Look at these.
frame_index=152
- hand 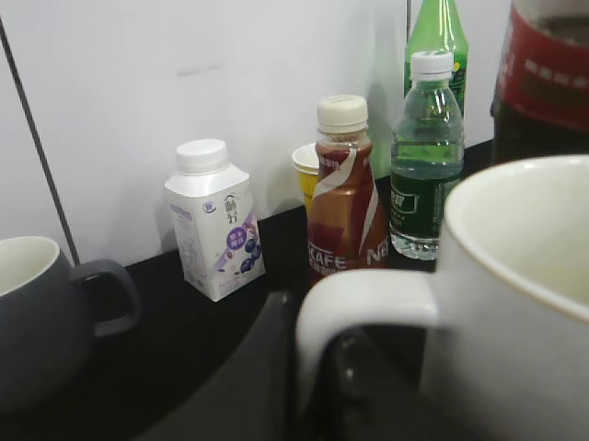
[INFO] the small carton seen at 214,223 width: 7 centimeters
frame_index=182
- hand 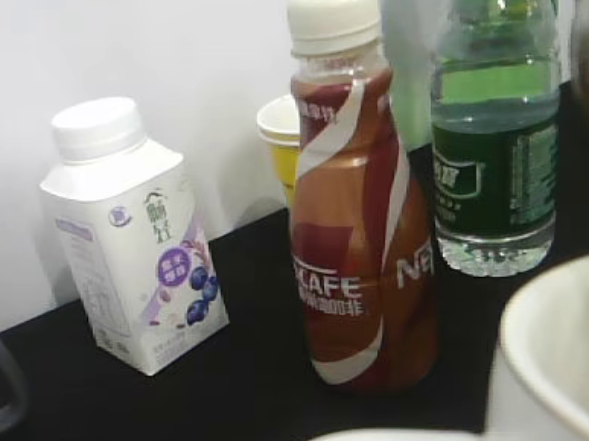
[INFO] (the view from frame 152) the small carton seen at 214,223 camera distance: 34 centimeters
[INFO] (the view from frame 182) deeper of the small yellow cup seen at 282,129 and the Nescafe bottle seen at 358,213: The small yellow cup
